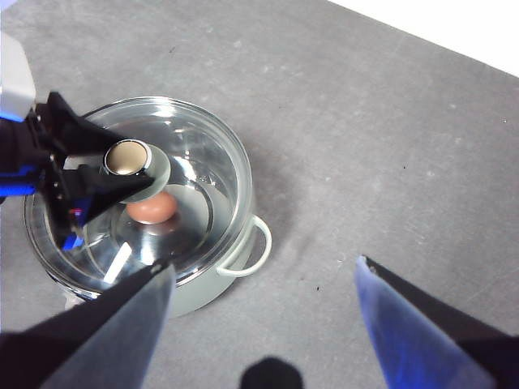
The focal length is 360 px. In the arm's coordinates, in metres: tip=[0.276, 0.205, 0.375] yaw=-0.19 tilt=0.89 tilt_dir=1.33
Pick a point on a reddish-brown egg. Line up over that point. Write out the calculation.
Reddish-brown egg: pixel (151, 208)
Going straight down, the gripper lands at: (246, 362)
Offset right in the image ≈ -0.121 m
Offset up in the image ≈ 0.160 m
Image right, in the arm's axes = (cos(yaw), sin(yaw)) = (cos(-0.19), sin(-0.19)) = (0.982, -0.189)
Image up, in the arm's axes = (-sin(yaw), cos(yaw)) = (0.189, 0.982)
Move = offset right × image right + offset up × image up = -0.121 × (0.982, -0.189) + 0.160 × (0.189, 0.982) = (-0.089, 0.180) m
New position = tip + move = (0.276, 0.205) + (-0.089, 0.180) = (0.187, 0.385) m
Length of the move = √((-0.089)² + 0.180²) = 0.201 m
Lined up before moving (within 0.02 m)? 0.201 ≥ 0.02, so no
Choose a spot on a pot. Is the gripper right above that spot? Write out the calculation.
Pot: pixel (242, 258)
Going straight down, the gripper lands at: (246, 362)
Offset right in the image ≈ -0.008 m
Offset up in the image ≈ 0.102 m
Image right, in the arm's axes = (cos(yaw), sin(yaw)) = (cos(-0.19), sin(-0.19)) = (0.982, -0.189)
Image up, in the arm's axes = (-sin(yaw), cos(yaw)) = (0.189, 0.982)
Move = offset right × image right + offset up × image up = -0.008 × (0.982, -0.189) + 0.102 × (0.189, 0.982) = (0.011, 0.102) m
New position = tip + move = (0.276, 0.205) + (0.011, 0.102) = (0.287, 0.307) m
Length of the move = √(0.011² + 0.102²) = 0.103 m
Lined up (within 0.02 m)? 0.103 ≥ 0.02, so no
